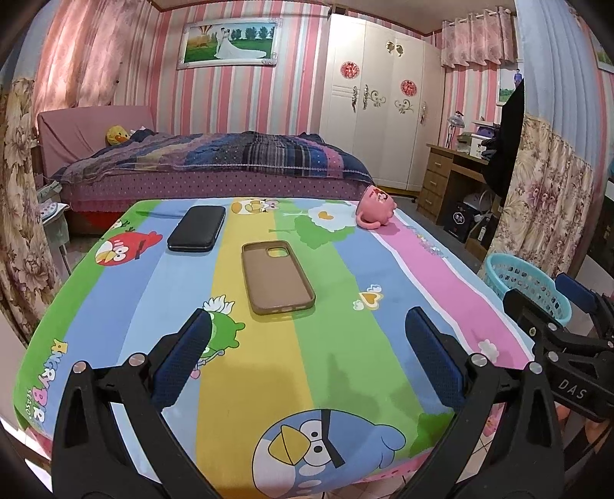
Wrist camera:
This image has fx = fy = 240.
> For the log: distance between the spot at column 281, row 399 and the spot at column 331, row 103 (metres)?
2.63 metres
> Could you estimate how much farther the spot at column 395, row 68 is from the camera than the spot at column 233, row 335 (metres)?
1.84 metres
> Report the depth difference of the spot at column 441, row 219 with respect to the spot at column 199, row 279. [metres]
1.73 metres
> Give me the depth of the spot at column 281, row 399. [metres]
0.17 metres
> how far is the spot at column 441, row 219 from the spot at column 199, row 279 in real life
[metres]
2.27 metres
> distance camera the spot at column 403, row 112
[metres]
2.33 metres
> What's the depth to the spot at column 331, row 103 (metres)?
2.21 metres
